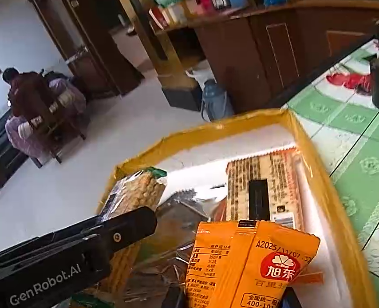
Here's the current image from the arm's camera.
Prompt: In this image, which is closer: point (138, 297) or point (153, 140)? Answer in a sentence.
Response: Point (138, 297) is nearer the lens.

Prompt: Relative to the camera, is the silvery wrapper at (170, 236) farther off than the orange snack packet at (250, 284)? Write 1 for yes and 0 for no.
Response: 1

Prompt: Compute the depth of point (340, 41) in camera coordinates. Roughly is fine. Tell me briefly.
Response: 1069 millimetres.

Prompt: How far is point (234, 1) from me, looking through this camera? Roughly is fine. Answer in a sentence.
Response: I'd estimate 1409 millimetres.

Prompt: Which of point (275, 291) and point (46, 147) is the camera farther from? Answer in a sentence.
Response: Point (46, 147) is farther.

